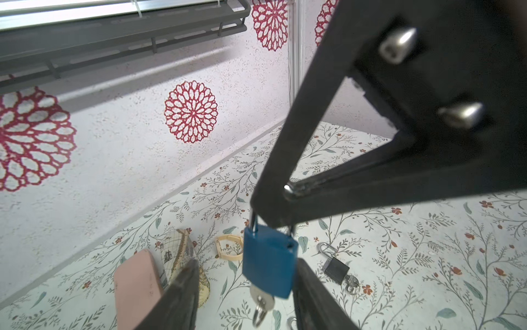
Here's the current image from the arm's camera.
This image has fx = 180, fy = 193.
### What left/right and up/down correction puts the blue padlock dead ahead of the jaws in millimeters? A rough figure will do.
right: 9 millimeters and up: 14 millimeters

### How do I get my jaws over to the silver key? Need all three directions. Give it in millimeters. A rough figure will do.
right: 7 millimeters, down: 5 millimeters and back: 10 millimeters

